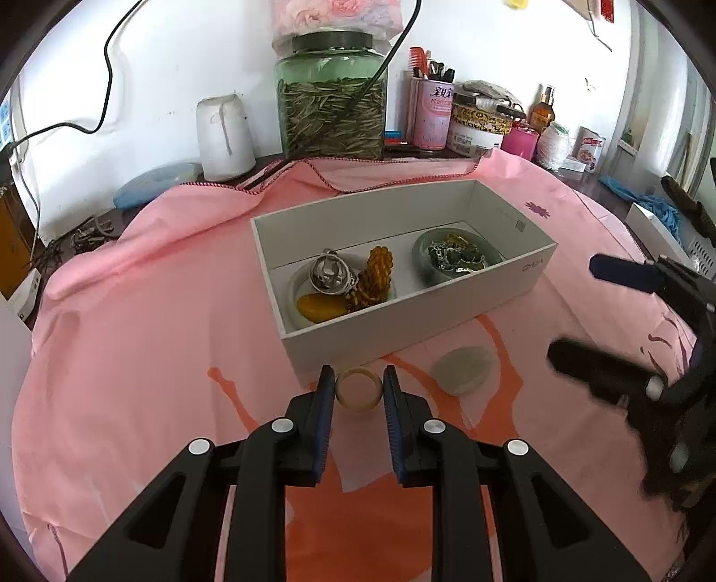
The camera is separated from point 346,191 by 26.2cm.
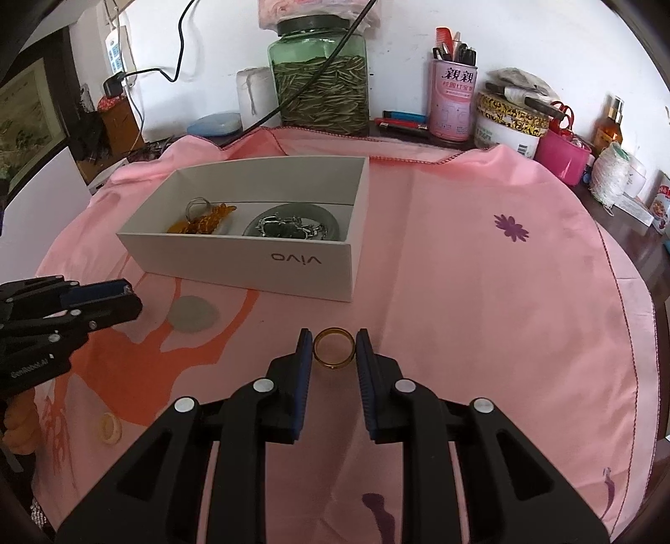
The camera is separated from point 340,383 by 11.9cm.
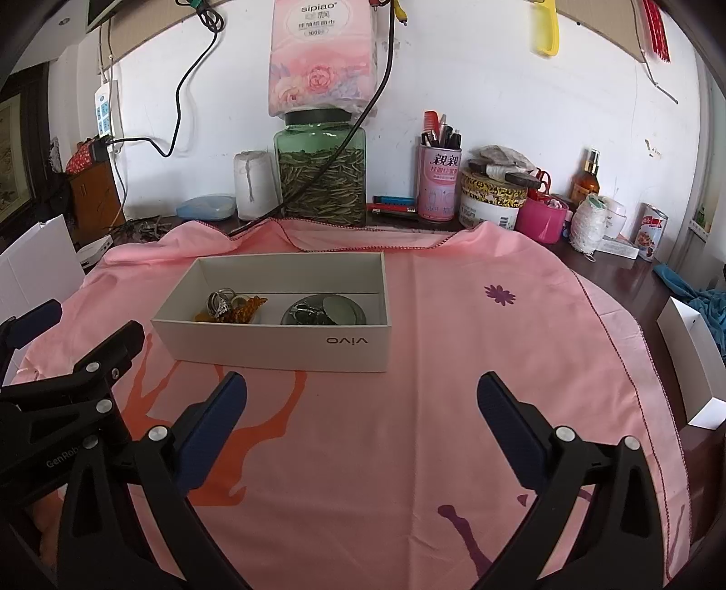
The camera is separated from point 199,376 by 19.0cm.
